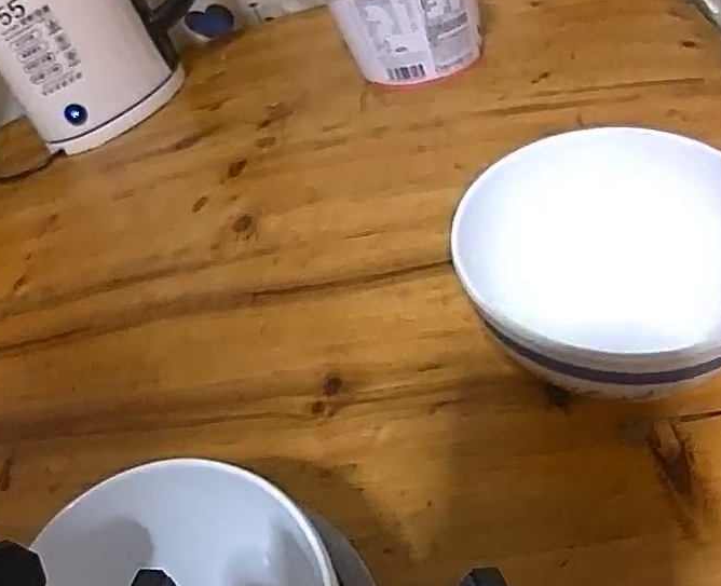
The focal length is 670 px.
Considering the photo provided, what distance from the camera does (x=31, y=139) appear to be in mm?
624

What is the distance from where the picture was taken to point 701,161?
215 millimetres

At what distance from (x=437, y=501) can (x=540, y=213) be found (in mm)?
109

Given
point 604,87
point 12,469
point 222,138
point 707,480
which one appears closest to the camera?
point 707,480

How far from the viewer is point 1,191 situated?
0.549m

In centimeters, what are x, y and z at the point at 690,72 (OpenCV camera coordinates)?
(20.6, -14.6, 36.6)

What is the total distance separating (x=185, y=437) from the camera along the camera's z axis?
269mm

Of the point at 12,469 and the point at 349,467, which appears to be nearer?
the point at 349,467

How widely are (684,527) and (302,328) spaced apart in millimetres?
180

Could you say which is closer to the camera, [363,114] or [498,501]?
[498,501]

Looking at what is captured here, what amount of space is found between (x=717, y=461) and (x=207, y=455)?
0.640 ft

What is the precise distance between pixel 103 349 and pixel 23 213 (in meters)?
0.237

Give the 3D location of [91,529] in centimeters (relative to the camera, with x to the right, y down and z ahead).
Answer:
(-7.7, 6.6, 16.9)

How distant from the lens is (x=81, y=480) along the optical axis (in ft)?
0.883

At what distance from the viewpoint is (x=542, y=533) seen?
0.645 ft

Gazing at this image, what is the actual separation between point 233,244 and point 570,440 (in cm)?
21.4

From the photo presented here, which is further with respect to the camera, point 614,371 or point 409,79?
point 409,79

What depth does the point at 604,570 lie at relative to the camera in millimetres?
182

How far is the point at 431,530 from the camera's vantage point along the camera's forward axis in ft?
0.684

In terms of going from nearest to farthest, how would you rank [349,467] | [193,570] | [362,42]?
1. [193,570]
2. [349,467]
3. [362,42]

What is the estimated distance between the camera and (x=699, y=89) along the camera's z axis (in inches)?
13.82

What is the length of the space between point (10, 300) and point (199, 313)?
170 mm

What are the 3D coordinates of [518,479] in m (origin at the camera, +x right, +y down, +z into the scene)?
(0.054, 0.061, 0.213)
